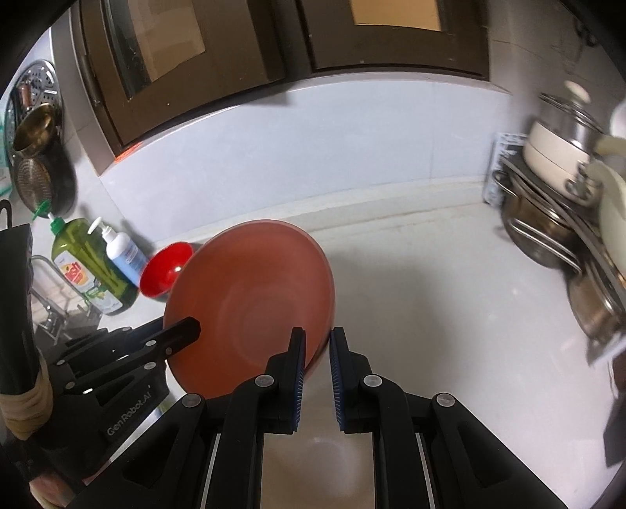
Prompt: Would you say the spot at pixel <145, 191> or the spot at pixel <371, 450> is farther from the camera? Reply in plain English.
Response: Of the pair the spot at pixel <145, 191> and the spot at pixel <371, 450>, the one farther out is the spot at pixel <145, 191>.

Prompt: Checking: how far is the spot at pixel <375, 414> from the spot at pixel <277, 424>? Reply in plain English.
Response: As the crow flies, the spot at pixel <375, 414> to the spot at pixel <277, 424> is 0.031 metres.

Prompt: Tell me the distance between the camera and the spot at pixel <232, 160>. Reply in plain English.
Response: The distance from the camera to the spot at pixel <232, 160> comes out to 0.304 metres.

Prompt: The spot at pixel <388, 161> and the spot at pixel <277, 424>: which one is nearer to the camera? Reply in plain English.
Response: Between the spot at pixel <388, 161> and the spot at pixel <277, 424>, the lens is nearest to the spot at pixel <277, 424>.

